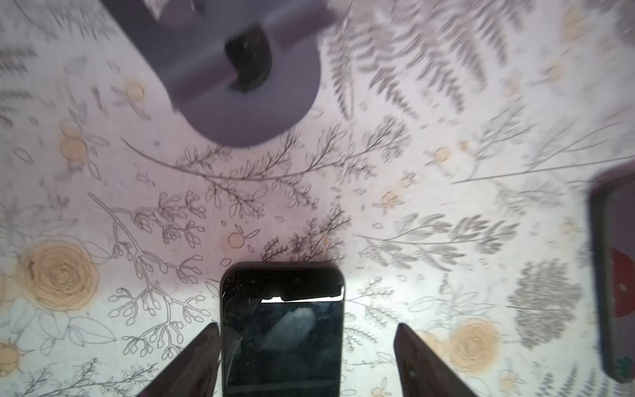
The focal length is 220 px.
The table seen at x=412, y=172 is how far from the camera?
14cm.

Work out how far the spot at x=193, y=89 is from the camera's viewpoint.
12cm.

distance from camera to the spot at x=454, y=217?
14cm.

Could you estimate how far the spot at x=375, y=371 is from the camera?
15cm.

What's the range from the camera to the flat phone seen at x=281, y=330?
13cm.

